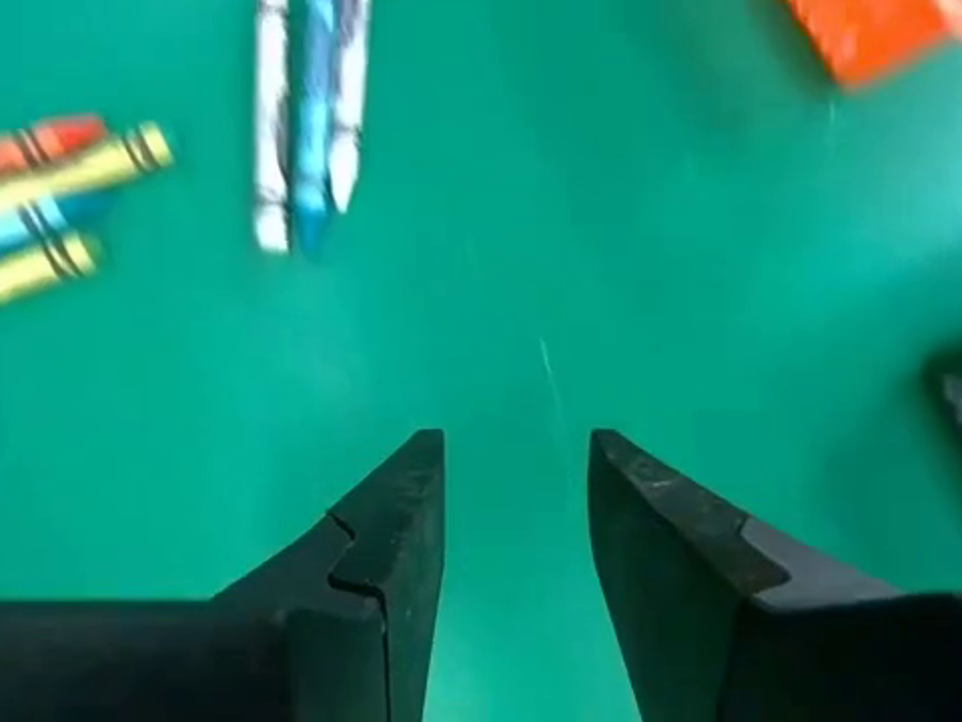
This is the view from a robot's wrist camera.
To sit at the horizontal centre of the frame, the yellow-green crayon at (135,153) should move right.
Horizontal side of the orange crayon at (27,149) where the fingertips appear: right
